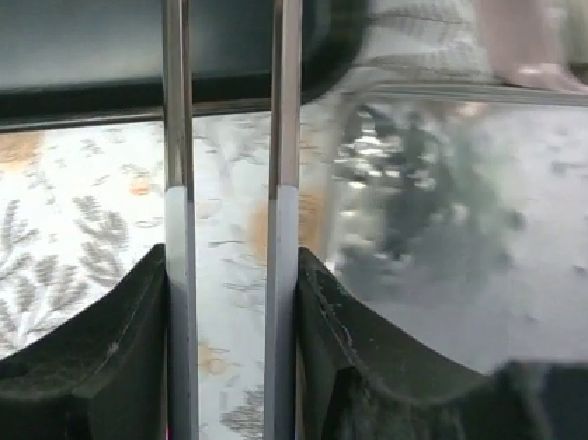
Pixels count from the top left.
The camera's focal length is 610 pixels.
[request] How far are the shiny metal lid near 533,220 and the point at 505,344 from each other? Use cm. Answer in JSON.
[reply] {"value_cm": 6.4}
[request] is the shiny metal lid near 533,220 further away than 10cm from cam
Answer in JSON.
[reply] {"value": true}
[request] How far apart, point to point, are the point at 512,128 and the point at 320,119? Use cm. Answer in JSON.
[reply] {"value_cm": 8.9}
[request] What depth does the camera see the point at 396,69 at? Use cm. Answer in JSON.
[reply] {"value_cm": 27.7}
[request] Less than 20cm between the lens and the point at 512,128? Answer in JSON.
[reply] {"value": false}
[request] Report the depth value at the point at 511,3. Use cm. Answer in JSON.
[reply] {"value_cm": 24.1}
